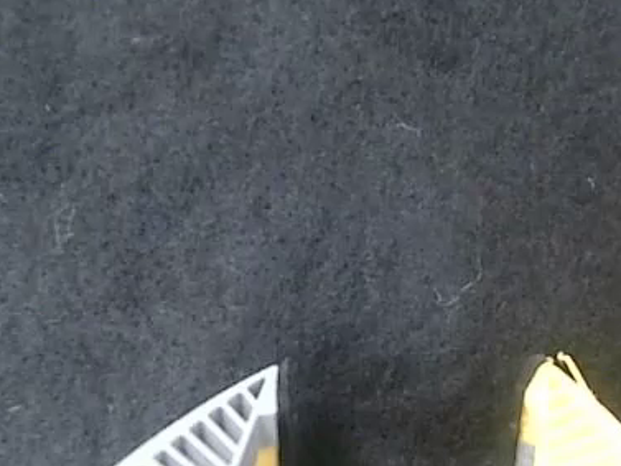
depth of the spot at 71,112 ... 138 mm
measured depth of the spot at 257,256 ... 133 mm
farther item, the spot at 224,399 vs the spot at 453,282 ... The spot at 453,282
distance camera to the spot at 406,461 ... 128 mm
distance between the spot at 406,461 and the spot at 79,68 ... 91 mm
distance camera to the spot at 79,68 ... 139 mm
distance the spot at 257,256 to the spot at 224,399 ... 31 mm
